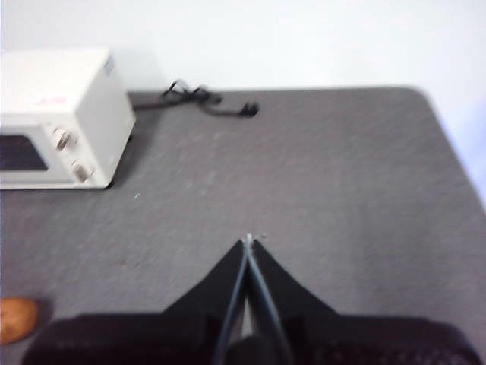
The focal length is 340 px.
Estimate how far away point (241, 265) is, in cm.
10.6
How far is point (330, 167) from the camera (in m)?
0.722
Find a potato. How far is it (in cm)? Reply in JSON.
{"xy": [17, 311], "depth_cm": 47.6}
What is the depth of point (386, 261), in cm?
57.0
